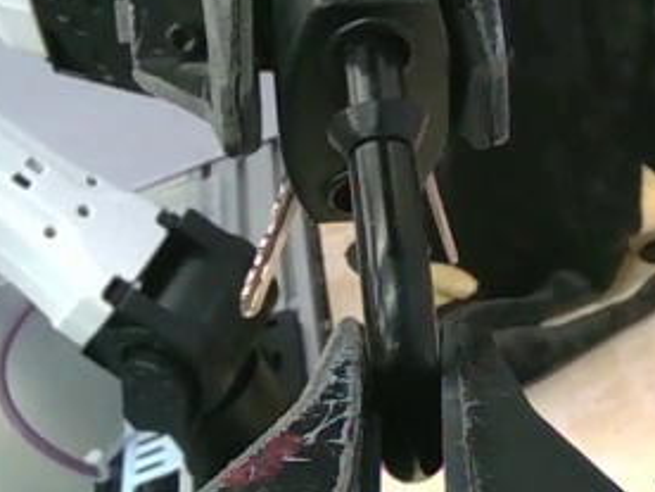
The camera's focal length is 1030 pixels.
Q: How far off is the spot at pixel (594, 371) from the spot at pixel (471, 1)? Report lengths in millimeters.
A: 421
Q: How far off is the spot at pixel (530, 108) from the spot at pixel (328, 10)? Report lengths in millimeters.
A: 417
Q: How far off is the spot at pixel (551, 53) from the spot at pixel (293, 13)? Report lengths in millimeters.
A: 409
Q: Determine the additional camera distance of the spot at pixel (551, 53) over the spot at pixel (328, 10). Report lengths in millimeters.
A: 392
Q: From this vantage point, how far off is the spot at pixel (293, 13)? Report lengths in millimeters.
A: 142
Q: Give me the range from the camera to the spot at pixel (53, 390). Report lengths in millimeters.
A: 704
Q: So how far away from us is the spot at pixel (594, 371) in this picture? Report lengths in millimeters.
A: 541
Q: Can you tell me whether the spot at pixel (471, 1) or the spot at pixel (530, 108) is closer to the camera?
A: spot at pixel (471, 1)
